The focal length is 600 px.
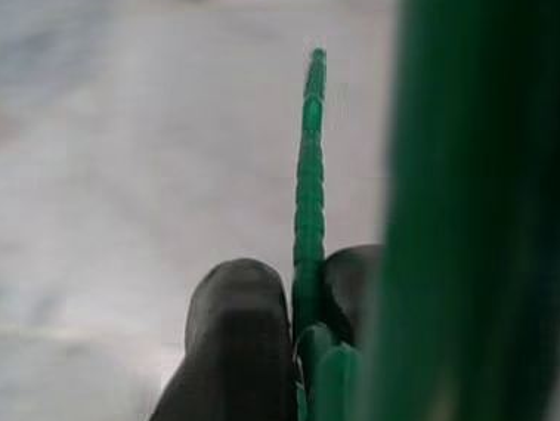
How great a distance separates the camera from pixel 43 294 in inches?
27.23

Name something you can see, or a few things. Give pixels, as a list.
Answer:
- green hanger [476,191]

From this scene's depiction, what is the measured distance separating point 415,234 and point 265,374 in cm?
4.5

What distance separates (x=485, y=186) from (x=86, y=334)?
2.044ft

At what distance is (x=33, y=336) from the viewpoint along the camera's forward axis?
68.4 centimetres

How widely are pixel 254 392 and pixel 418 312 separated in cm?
3.1

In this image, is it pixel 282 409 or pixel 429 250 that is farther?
pixel 429 250

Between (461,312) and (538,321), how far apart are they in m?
0.071

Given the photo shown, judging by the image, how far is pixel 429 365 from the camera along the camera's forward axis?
8.2 centimetres

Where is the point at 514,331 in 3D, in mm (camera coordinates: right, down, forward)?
(44, 23, 113)

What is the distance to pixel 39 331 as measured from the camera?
0.683 meters

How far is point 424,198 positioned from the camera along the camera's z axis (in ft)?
0.382

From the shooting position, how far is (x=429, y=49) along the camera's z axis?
0.141m

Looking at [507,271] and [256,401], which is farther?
[507,271]

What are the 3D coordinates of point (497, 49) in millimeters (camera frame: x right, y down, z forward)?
(51, -38, 146)

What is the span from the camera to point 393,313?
0.090 metres

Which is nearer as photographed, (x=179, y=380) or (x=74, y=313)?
(x=179, y=380)

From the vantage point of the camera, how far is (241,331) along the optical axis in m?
0.084
